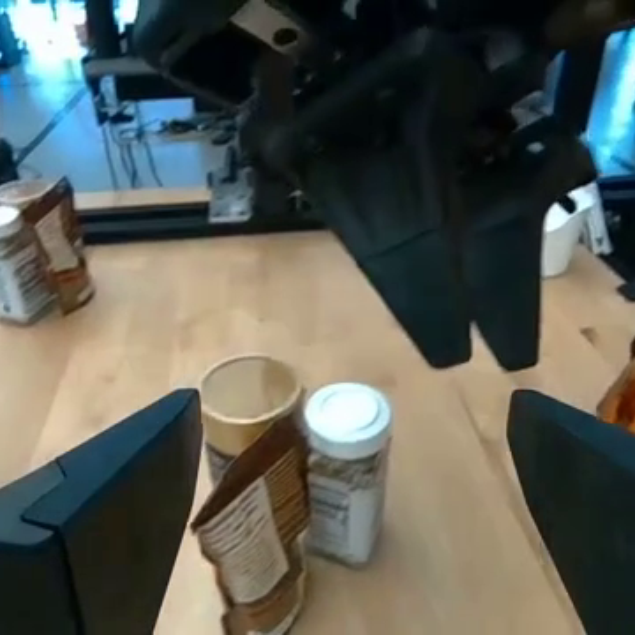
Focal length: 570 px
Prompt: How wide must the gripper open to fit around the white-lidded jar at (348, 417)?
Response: 40 mm

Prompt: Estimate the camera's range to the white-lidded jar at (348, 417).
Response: 291 mm

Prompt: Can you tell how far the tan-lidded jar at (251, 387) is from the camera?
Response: 317 mm

